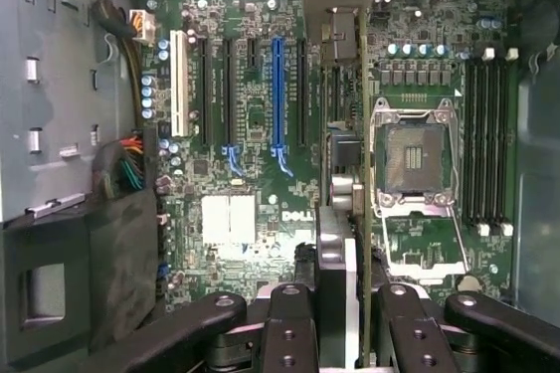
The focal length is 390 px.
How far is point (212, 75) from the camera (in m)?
0.33
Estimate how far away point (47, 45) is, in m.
0.22
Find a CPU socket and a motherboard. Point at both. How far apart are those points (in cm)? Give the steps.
CPU socket: pixel (414, 141), depth ≈ 33.5 cm
Motherboard: pixel (255, 116), depth ≈ 33.2 cm
Gap in the image plane ≈ 13.7 cm
Depth gap = 33.5 - 33.2 = 0.3 cm
Distance = √(gap in the image plane² + depth gap²) = √(13.7² + 0.3²) = 13.7 cm
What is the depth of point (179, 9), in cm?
32.6
